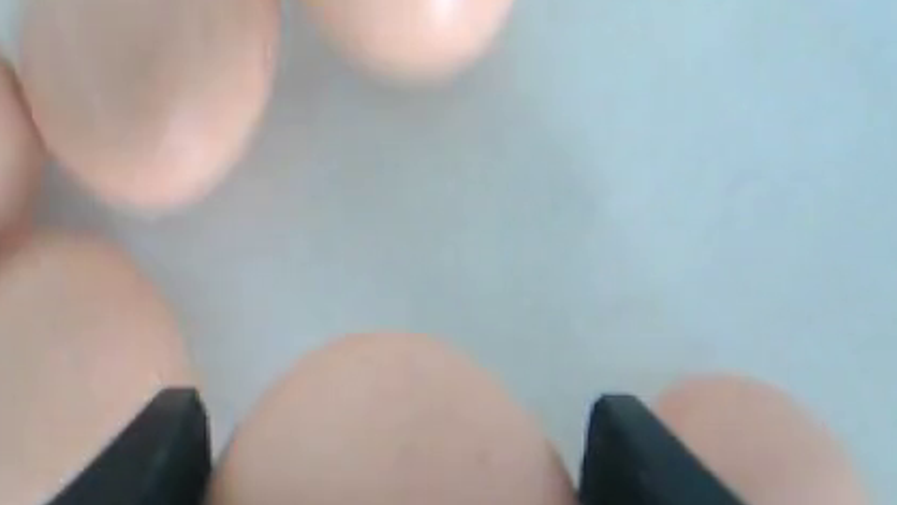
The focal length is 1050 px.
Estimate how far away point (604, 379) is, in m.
0.195
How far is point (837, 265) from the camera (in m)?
0.195
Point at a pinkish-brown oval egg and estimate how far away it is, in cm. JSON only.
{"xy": [149, 31], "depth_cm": 16.2}
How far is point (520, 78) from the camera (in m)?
0.204
